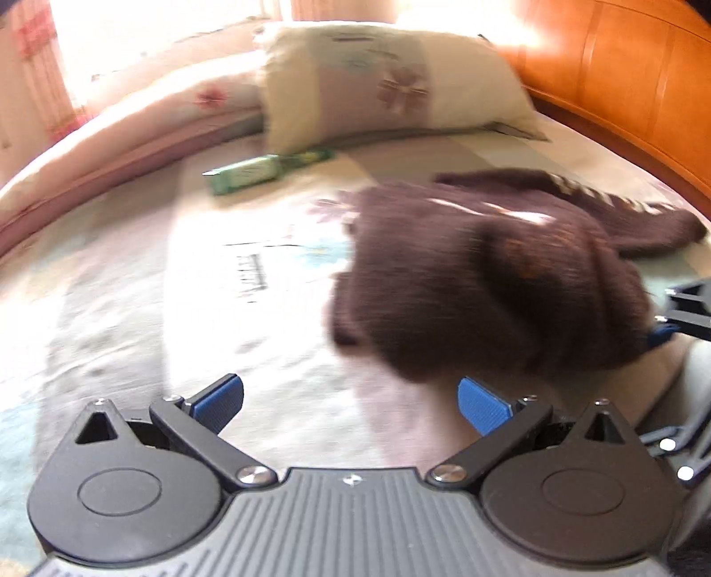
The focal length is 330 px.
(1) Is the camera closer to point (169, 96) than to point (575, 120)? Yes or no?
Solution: yes
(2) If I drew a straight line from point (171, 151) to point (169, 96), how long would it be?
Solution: ~6.1 inches
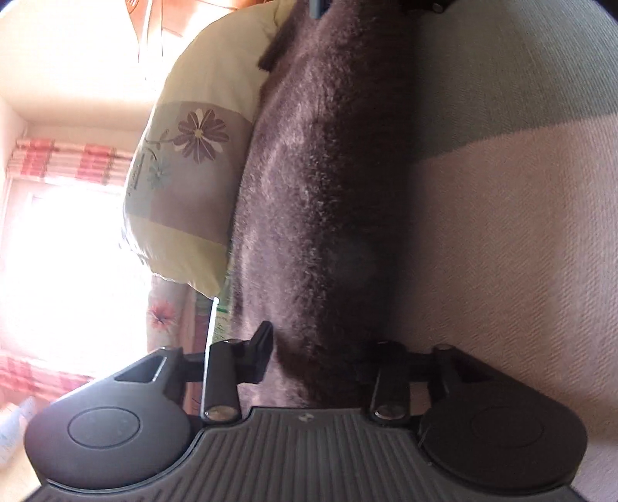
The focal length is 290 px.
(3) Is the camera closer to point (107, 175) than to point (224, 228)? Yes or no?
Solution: no
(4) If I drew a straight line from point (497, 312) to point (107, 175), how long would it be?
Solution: ~104.2 inches
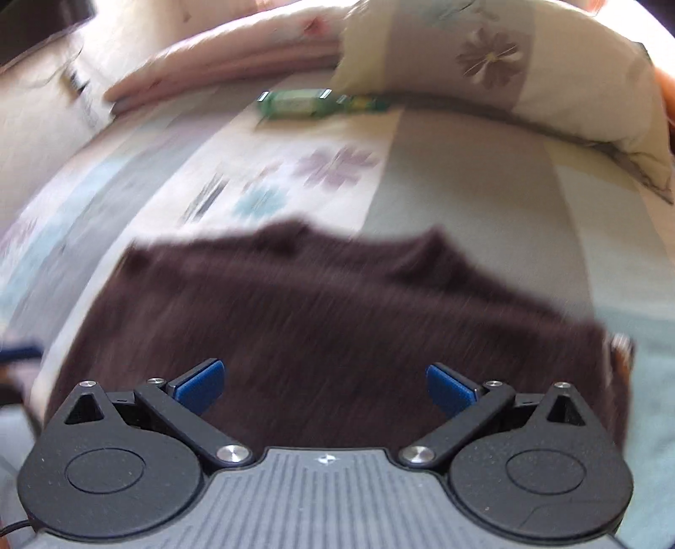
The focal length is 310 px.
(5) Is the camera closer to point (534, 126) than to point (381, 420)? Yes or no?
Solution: no
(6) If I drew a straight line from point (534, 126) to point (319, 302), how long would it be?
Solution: ~19.7 inches
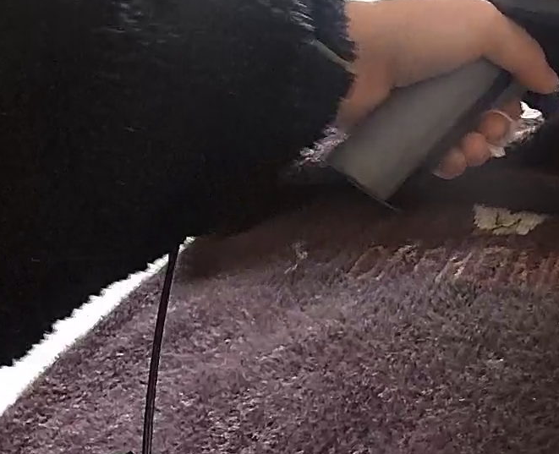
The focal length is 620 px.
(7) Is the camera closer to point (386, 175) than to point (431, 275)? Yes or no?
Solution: yes
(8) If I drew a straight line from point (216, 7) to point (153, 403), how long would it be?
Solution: ~8.0 inches
